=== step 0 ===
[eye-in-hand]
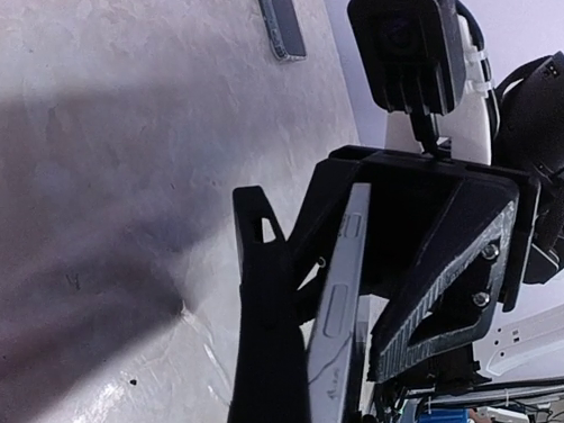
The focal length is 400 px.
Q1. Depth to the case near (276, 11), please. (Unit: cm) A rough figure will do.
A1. 34 centimetres

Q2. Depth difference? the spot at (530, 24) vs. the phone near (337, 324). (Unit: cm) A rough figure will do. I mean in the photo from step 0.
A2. 44 centimetres

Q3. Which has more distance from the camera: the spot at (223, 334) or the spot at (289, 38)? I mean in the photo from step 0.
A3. the spot at (289, 38)

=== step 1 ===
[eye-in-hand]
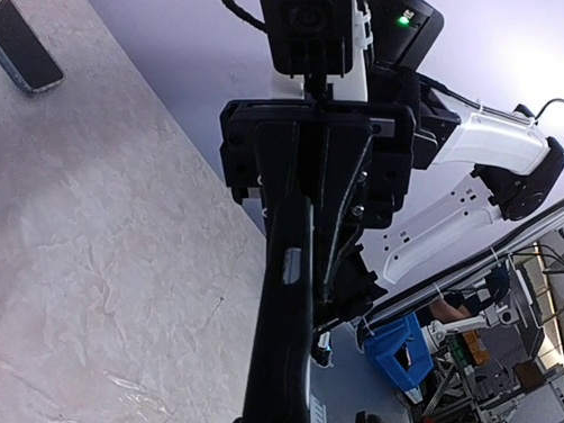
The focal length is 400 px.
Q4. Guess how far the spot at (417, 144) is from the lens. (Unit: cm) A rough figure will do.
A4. 29 centimetres

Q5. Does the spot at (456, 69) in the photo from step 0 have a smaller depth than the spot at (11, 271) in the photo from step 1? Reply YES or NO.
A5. YES

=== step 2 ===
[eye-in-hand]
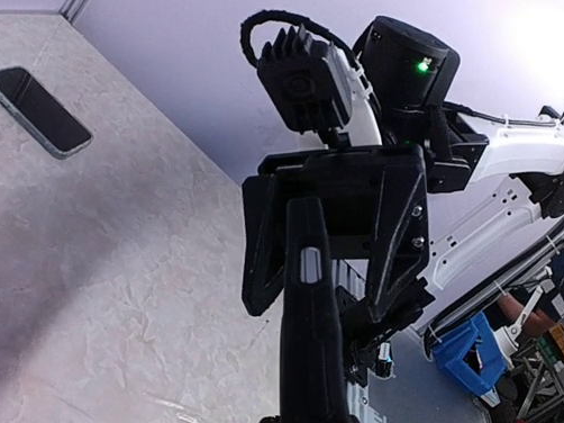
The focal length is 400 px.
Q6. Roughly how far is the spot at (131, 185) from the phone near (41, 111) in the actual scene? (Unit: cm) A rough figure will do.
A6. 14 centimetres

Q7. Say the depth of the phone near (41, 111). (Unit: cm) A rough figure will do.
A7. 39 centimetres

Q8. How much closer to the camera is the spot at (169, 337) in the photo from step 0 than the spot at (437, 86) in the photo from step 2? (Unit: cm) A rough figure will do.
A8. 9 centimetres

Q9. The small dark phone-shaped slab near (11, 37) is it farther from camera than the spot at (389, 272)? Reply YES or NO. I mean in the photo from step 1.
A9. NO

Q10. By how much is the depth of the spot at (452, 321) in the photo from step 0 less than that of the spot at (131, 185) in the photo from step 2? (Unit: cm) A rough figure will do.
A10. 31 centimetres

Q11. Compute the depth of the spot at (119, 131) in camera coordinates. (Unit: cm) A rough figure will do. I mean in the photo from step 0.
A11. 16 centimetres

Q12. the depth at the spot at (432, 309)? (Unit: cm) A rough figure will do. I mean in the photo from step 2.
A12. 80 centimetres

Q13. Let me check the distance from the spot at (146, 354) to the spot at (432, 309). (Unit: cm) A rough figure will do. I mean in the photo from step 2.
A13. 67 centimetres

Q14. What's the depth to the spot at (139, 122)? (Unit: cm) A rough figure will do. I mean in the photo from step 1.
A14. 50 centimetres

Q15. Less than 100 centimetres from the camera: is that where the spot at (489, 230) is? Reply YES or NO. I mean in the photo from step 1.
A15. YES

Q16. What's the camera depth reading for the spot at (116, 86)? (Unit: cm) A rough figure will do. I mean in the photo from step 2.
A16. 59 centimetres

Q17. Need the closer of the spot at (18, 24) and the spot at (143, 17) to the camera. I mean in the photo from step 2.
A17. the spot at (18, 24)

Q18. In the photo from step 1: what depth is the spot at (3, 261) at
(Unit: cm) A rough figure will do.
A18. 22 centimetres

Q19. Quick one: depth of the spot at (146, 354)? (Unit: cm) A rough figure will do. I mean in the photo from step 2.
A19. 31 centimetres

